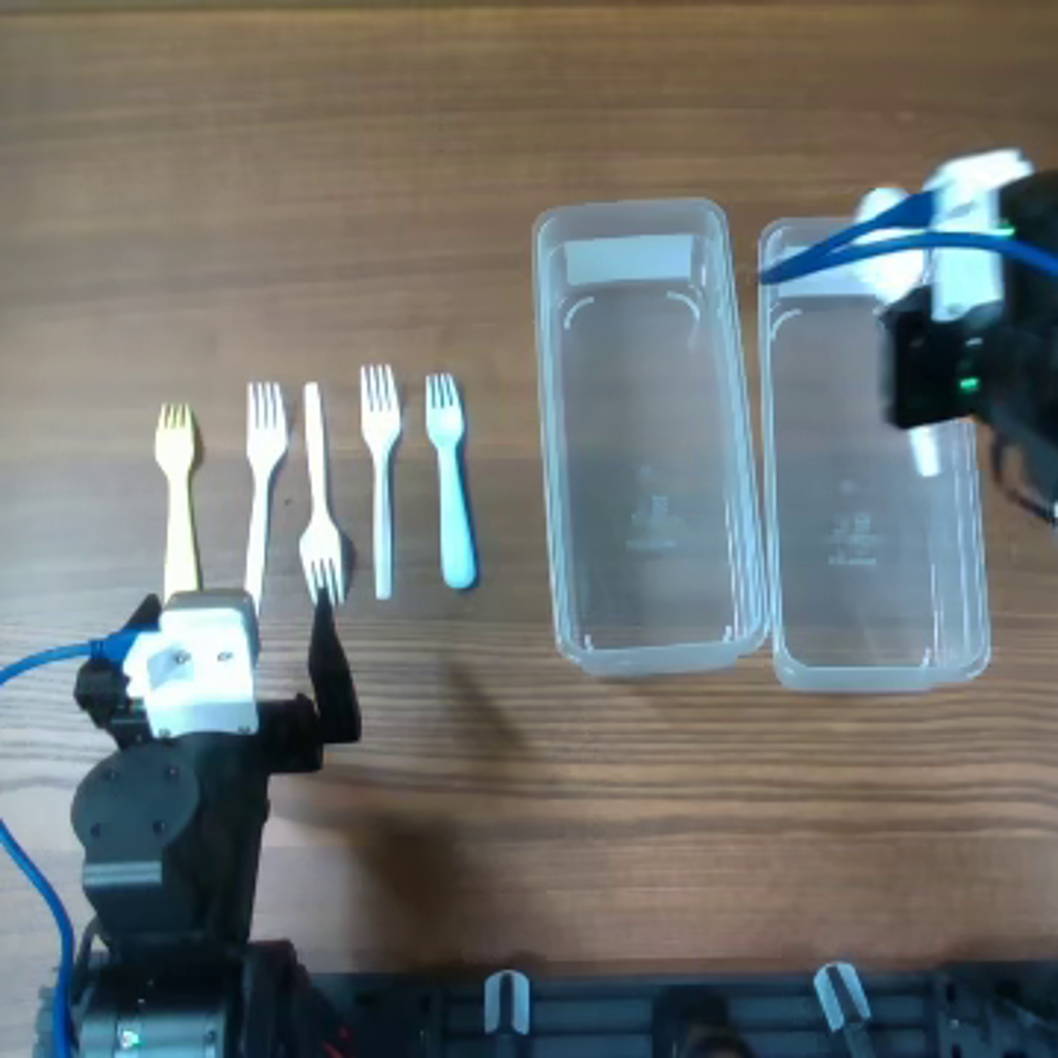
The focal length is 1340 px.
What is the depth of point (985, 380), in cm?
66.0
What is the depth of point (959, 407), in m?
0.72
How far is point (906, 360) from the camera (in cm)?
69.9
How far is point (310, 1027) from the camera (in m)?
0.71
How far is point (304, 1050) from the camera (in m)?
0.71
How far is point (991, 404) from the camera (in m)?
0.67
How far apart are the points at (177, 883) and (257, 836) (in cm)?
9.4
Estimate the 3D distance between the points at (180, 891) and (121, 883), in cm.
3.1
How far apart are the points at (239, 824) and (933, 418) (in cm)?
41.6
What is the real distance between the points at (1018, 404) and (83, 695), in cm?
50.3
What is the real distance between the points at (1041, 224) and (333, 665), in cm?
42.1
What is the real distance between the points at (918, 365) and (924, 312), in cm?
2.8
